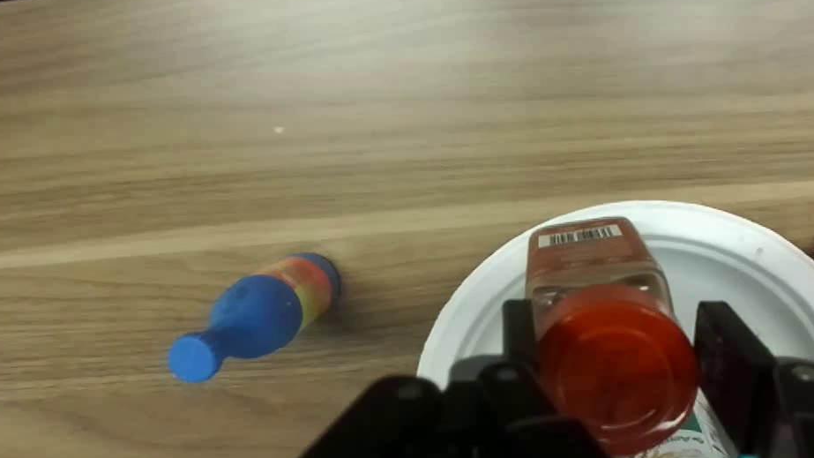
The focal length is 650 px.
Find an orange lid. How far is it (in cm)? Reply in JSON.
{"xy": [616, 351], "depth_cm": 16.1}
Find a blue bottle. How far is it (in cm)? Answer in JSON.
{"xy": [275, 300], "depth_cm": 25.9}
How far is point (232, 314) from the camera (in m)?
0.24
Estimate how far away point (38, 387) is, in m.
0.35
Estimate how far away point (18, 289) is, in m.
0.34
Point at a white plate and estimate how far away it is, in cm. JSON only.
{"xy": [727, 259], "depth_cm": 28.9}
